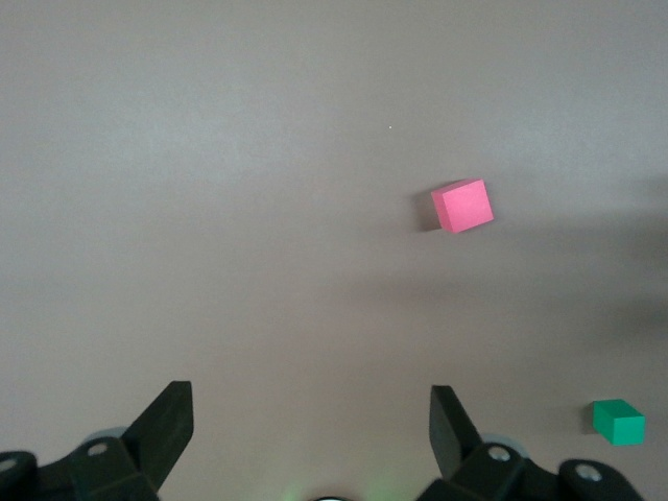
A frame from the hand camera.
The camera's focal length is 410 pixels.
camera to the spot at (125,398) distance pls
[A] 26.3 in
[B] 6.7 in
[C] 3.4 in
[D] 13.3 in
A
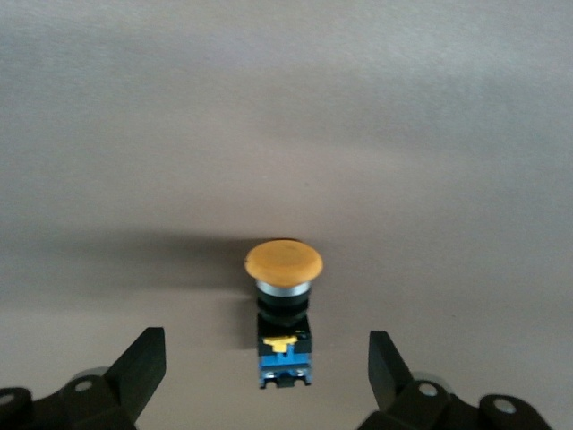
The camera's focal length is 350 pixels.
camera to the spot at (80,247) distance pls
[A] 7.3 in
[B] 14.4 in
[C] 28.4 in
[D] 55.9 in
A
